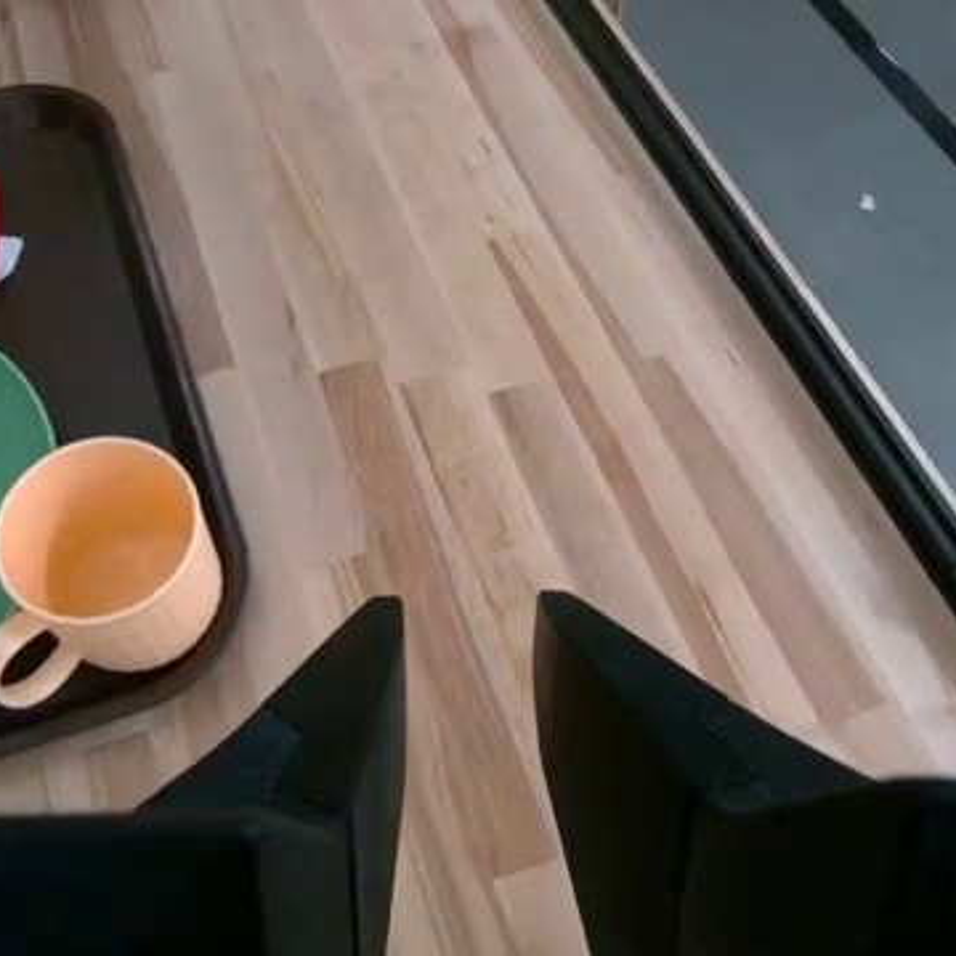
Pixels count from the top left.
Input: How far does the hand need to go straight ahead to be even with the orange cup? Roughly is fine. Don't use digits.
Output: twenty-nine centimetres
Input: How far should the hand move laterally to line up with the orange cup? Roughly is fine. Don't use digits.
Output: left by fifteen centimetres
